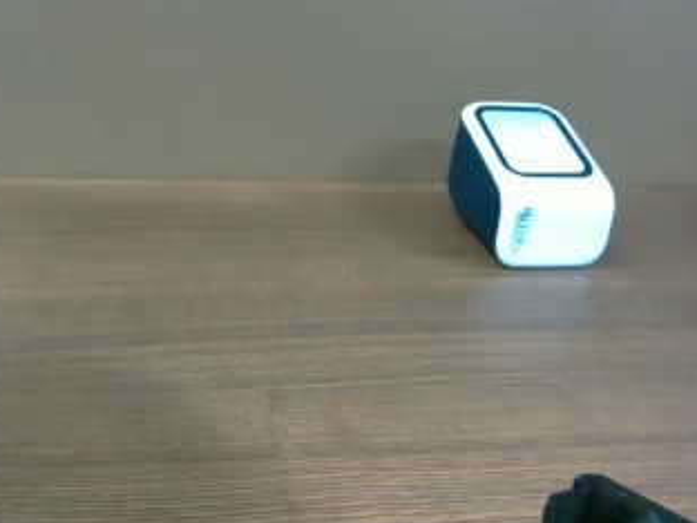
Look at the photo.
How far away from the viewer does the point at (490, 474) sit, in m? About 0.360 m.
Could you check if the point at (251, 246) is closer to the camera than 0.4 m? No
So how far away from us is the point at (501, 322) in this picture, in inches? Looks like 19.0 in.
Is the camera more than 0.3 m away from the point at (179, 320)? Yes
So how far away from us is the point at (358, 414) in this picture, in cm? 38.1 cm, roughly.
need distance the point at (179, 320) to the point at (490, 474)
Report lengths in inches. Roughly 7.5 in.
